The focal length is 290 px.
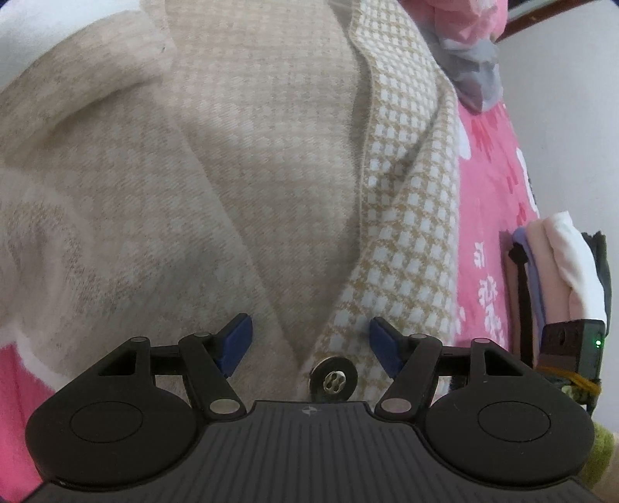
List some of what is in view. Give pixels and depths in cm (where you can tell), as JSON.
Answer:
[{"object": "pink floral sheet", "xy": [491, 181], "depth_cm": 42.3}, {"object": "metal button", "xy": [333, 378]}]

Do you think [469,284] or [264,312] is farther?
[469,284]

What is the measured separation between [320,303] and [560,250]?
1.219 ft

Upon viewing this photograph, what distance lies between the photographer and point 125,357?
0.079 m

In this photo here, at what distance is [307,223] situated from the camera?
17.6 centimetres

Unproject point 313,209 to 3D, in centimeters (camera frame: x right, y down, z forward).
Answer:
(0.0, -3.0, 17.8)

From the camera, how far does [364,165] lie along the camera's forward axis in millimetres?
194

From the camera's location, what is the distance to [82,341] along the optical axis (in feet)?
0.347

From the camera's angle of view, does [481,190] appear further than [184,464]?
Yes

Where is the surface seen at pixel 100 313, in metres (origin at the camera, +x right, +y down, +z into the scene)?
(-0.106, 0.027, 0.114)

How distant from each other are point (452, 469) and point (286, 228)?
0.491 ft

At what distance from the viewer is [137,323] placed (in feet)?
0.410

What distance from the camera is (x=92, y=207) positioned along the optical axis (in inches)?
4.60

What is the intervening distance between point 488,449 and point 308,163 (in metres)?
0.175

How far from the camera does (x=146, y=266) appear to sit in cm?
13.0

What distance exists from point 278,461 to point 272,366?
0.379 ft

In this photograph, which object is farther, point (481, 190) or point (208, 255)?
point (481, 190)

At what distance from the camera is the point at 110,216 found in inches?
4.81
